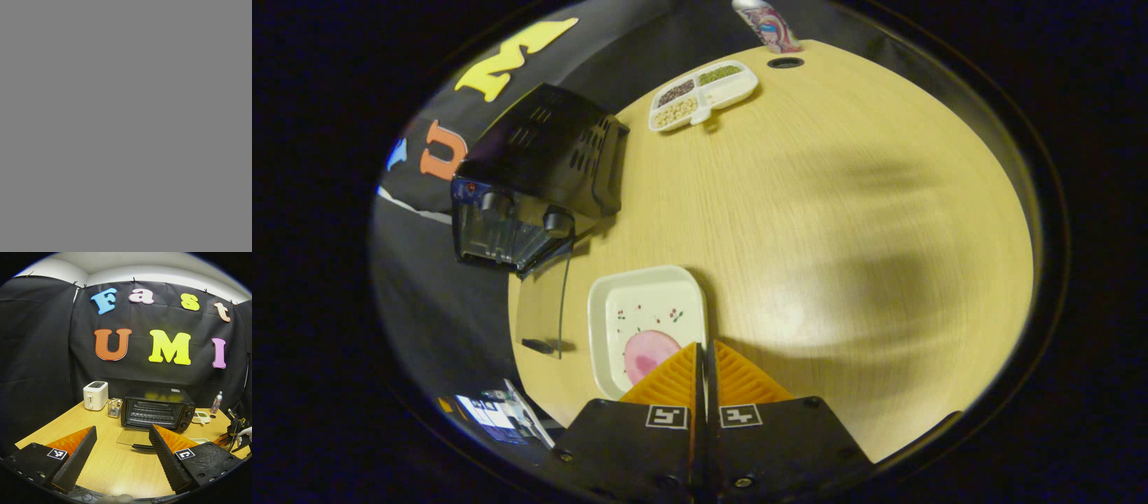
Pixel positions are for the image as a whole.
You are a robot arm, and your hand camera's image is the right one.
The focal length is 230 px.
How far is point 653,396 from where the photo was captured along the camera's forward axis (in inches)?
3.15

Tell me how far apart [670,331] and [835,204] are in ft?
0.530

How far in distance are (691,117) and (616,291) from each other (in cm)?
22.6

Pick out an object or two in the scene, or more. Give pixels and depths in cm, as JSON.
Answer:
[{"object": "white plate", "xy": [616, 294], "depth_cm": 21.3}, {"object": "light wood-grain table", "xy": [811, 210], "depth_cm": 13.6}]

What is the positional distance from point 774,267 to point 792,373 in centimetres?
8.1

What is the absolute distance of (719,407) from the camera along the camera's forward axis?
2.61 inches

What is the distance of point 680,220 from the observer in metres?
0.196

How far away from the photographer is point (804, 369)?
4.48 inches

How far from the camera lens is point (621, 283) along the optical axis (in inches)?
8.01

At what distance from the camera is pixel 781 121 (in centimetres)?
16.2

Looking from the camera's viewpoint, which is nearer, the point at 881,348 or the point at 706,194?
the point at 881,348

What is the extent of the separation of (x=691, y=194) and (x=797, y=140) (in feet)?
0.357

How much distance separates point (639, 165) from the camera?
25.7 centimetres

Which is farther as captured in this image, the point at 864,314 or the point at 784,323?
the point at 784,323

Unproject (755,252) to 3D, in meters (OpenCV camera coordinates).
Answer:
(0.036, -0.003, 0.152)

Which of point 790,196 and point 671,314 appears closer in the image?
point 790,196

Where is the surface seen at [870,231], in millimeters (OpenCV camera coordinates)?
(104, -18, 111)

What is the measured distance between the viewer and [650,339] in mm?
175
